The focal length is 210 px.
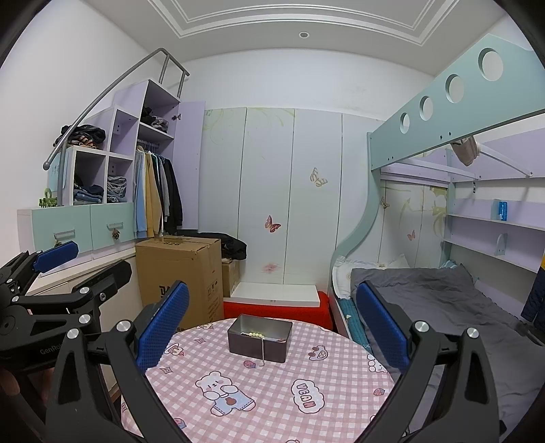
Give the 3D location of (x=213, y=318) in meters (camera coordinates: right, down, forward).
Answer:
(-0.341, 0.560, 1.109)

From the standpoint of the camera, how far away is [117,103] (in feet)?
3.532

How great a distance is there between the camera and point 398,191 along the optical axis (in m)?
1.504

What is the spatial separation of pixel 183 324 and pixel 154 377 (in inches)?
31.83

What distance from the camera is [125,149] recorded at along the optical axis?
109.0 centimetres

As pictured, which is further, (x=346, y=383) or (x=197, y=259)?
(x=197, y=259)

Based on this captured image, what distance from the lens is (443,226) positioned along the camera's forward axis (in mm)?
1474

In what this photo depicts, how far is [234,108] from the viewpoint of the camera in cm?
158.1

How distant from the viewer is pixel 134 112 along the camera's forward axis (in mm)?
1064

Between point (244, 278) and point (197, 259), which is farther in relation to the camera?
point (244, 278)

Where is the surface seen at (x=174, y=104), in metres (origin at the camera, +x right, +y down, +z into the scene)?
(-0.859, -1.044, 1.516)

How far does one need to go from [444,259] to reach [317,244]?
1287 mm

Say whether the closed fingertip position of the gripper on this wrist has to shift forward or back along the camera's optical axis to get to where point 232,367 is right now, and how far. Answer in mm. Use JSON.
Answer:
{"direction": "forward", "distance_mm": 259}

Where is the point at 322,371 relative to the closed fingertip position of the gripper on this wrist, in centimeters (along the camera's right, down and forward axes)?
(11.1, 29.9, 24.7)

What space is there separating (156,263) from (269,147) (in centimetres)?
116.7

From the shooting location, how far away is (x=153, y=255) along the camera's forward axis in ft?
3.256

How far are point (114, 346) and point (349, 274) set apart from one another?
157.2cm

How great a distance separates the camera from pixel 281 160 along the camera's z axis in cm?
158.9

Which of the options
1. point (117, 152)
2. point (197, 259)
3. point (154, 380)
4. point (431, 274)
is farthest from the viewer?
point (431, 274)

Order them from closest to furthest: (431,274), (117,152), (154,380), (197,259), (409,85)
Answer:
(154,380) → (197,259) → (117,152) → (431,274) → (409,85)

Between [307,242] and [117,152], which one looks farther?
[307,242]

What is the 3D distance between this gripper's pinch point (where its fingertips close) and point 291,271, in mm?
1587

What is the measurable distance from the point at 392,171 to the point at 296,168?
2.594ft

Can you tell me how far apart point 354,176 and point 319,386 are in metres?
1.503

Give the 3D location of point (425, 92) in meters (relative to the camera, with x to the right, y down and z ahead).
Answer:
(0.695, -0.584, 0.622)

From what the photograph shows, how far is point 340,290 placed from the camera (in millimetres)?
1375

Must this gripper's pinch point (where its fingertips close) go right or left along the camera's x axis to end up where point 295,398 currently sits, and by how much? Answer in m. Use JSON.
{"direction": "right", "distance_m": 0.045}
